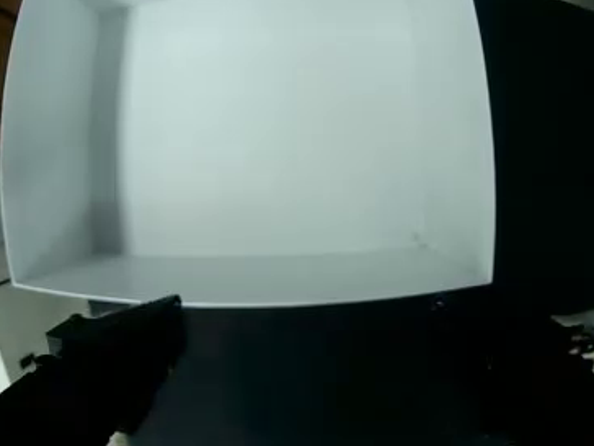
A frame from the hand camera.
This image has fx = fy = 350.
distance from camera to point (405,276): 25 cm
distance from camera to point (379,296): 21 cm
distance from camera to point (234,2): 31 cm
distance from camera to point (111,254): 35 cm
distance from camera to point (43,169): 26 cm
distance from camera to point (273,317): 36 cm
